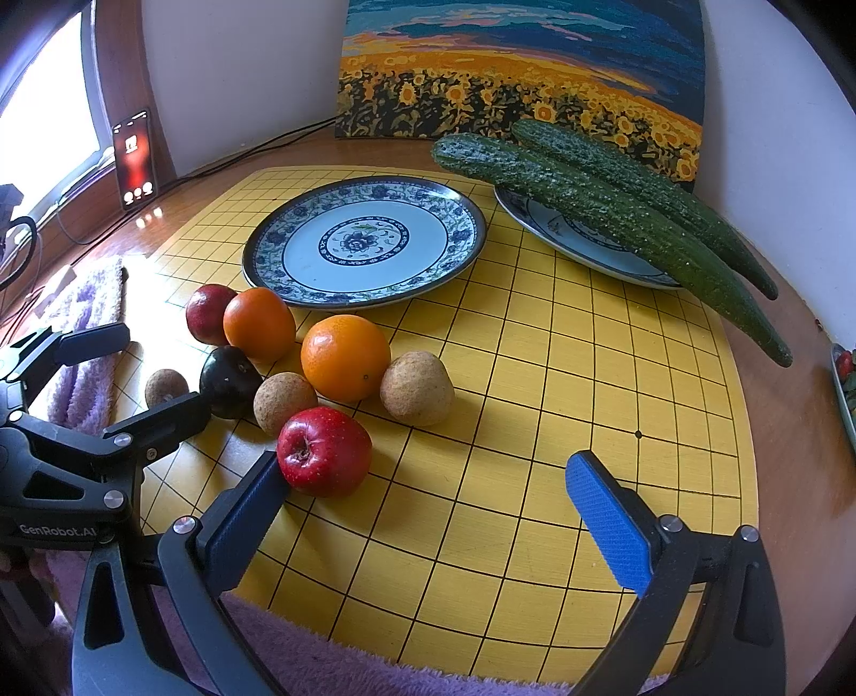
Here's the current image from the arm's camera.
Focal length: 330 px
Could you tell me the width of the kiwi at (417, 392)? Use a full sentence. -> To fit around the kiwi at (417, 392), the fingers should spread 2.4 cm.
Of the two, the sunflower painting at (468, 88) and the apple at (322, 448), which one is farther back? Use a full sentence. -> Of the sunflower painting at (468, 88) and the apple at (322, 448), the camera is farther from the sunflower painting.
